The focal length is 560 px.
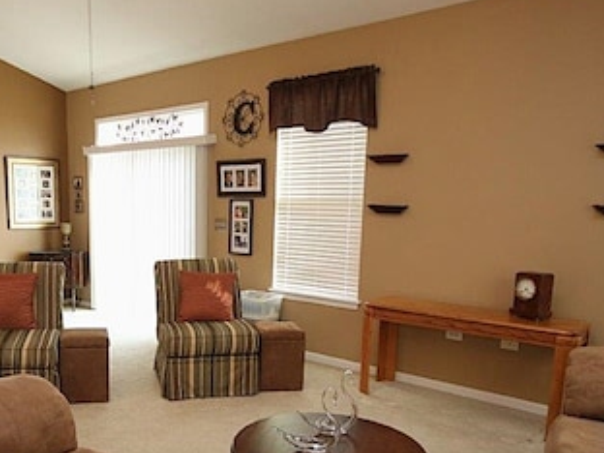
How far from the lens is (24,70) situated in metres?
6.76

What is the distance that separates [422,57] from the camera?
4.47 metres

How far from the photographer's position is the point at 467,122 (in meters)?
4.30

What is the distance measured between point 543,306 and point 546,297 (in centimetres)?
6

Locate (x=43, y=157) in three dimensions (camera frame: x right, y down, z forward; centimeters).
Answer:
(-338, -90, 702)

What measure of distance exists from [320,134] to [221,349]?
212 centimetres

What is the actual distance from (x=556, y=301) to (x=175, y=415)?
8.59 feet

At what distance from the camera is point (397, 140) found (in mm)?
4595

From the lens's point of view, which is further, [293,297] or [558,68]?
[293,297]

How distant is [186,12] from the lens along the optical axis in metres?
4.89

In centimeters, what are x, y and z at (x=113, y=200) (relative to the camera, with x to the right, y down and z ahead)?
(-229, -31, 658)

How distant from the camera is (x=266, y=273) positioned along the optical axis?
537 cm

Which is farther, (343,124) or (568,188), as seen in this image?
(343,124)

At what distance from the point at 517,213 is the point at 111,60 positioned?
14.5ft

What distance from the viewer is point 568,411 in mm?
2657

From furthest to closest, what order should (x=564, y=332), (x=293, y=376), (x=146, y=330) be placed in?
(x=146, y=330), (x=293, y=376), (x=564, y=332)

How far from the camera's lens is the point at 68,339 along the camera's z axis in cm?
357

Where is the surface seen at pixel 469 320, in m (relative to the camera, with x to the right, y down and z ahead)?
(1.05, 0.62, 3.75)

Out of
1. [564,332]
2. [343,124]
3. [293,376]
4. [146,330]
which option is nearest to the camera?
[564,332]

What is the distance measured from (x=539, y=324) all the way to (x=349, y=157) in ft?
6.59

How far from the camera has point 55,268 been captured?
157 inches

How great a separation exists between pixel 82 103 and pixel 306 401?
517 cm

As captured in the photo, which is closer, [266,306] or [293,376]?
[293,376]
